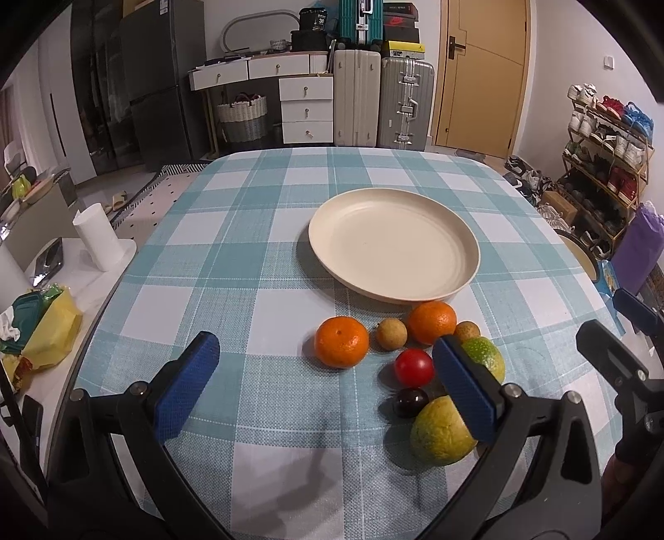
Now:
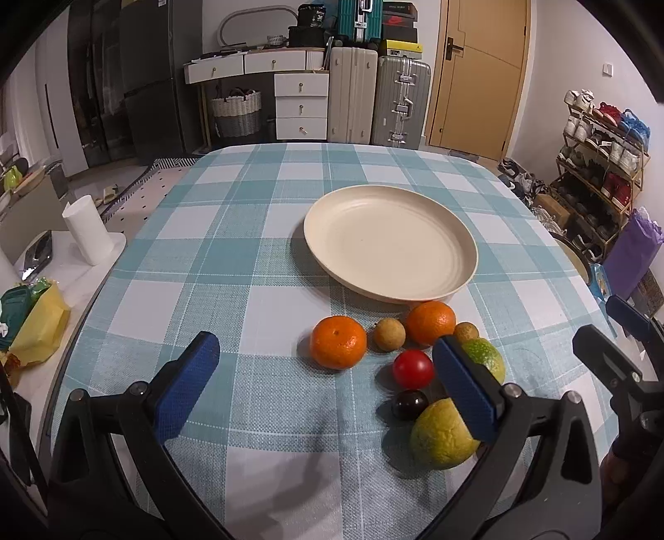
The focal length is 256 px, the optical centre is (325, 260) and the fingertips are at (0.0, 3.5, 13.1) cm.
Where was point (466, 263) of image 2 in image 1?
[469, 263]
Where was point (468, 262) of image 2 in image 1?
[471, 262]
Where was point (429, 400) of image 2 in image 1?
[429, 398]
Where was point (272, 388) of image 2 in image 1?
[278, 387]
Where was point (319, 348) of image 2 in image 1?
[322, 347]
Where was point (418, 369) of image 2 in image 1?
[419, 367]
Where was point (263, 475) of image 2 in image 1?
[269, 476]
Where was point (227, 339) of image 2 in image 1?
[235, 342]
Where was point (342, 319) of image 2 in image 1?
[344, 320]
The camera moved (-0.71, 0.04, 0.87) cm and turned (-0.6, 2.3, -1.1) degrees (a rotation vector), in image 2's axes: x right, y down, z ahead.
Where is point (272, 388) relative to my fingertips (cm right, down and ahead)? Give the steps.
In image 1: (278, 387)
Lens distortion: too large to triangulate
Estimated depth ≈ 19.4 cm
Right of the camera ≈ -4.5 cm
Down from the camera ≈ 10.8 cm
From the fingertips = (right, down, depth) − fingertips = (-4.5, 10.8, 19.4) − (0.0, 3.5, 13.1) = (-4.5, 7.3, 6.3) cm
Would the fingertips close on that exact spot? no
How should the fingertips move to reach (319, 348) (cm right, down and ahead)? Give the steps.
In image 1: (322, 347)
Lens distortion: small
Corrected for the turn = (322, 347) rotated by (0.6, -2.3, 1.1) degrees = (310, 344)
Disparity in x = 310 − 319 = -9 px, too small to triangulate
Estimated depth ≈ 19.5 cm
Right of the camera ≈ -0.5 cm
Down from the camera ≈ 7.0 cm
From the fingertips = (right, down, depth) − fingertips = (-0.5, 7.0, 19.5) − (0.0, 3.5, 13.1) = (-0.5, 3.5, 6.4) cm
Would the fingertips close on that exact spot? no
